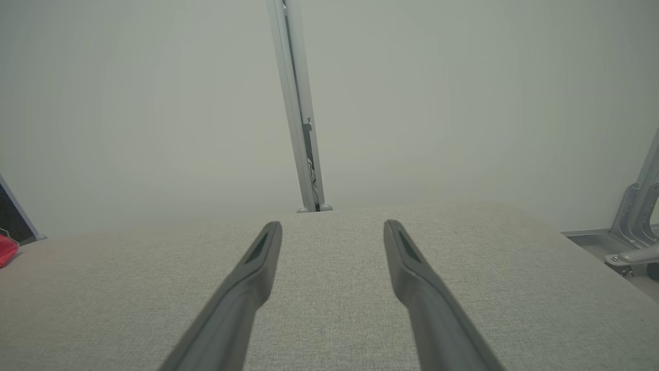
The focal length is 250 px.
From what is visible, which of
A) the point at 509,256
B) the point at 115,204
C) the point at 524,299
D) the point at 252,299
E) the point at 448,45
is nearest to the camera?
the point at 252,299

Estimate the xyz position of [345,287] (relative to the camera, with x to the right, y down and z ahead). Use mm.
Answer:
(19, 93, 284)

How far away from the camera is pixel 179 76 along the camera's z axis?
666mm

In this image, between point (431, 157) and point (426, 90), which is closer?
point (426, 90)

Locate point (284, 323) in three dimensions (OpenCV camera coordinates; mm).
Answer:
(-42, 116, 244)

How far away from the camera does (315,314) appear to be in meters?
0.254

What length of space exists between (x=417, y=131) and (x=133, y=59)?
0.785m

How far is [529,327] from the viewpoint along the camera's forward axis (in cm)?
21.9

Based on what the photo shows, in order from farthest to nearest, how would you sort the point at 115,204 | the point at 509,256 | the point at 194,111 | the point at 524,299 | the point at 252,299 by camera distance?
the point at 115,204 > the point at 194,111 > the point at 509,256 > the point at 524,299 > the point at 252,299

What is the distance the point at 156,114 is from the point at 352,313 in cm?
77.5

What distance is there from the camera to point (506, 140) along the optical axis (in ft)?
2.317

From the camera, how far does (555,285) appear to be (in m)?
0.263

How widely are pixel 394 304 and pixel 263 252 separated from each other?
0.206 m

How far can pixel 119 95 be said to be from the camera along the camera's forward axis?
2.247 feet

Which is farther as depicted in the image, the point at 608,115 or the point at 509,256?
the point at 608,115

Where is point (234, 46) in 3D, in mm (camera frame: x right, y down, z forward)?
(-238, -402, 636)

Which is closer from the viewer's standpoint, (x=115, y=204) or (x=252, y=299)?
(x=252, y=299)

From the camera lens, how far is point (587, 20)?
1.883 feet

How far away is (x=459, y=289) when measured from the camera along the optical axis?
0.266m

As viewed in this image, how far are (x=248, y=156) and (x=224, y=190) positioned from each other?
0.139m

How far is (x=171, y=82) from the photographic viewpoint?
0.672m

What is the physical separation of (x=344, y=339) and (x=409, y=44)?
684 millimetres

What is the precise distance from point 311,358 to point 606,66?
0.970 metres
